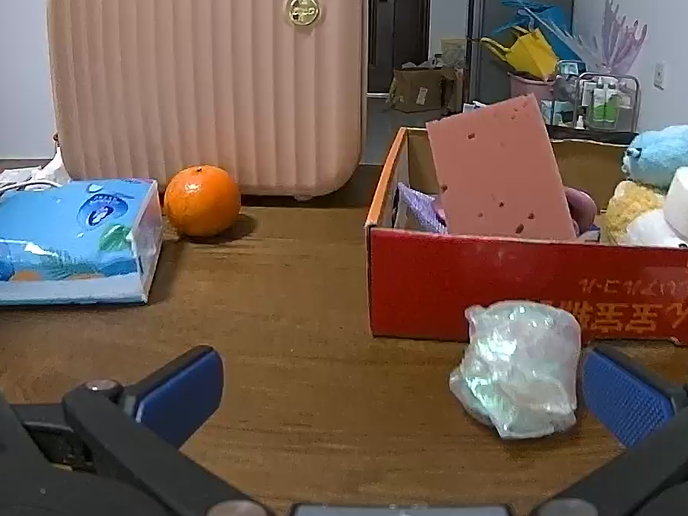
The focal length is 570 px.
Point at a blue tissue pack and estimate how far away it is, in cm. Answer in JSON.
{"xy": [64, 239], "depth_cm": 32.4}
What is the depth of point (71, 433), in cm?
8.0
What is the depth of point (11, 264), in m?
0.31
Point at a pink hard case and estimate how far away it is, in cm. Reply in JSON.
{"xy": [207, 60], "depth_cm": 45.9}
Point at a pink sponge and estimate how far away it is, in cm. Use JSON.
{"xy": [499, 170], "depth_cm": 32.3}
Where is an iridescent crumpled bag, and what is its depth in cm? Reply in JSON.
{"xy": [518, 371], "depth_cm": 23.6}
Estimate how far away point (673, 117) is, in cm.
170.5
